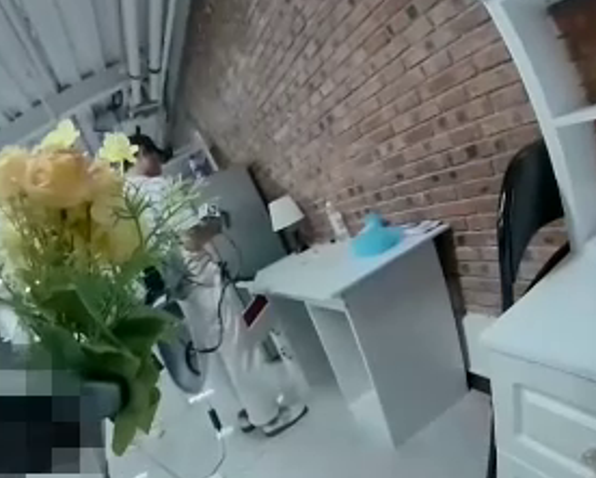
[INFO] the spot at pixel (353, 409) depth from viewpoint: 5 ft
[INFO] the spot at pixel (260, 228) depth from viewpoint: 8 ft
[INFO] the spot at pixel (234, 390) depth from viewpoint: 5 ft
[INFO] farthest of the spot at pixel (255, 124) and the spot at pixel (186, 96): the spot at pixel (186, 96)
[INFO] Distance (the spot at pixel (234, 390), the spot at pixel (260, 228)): 4 ft
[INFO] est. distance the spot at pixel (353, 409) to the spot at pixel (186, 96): 9 ft
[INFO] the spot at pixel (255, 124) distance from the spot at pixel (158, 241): 7 ft
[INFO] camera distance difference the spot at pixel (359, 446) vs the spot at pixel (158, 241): 3 ft
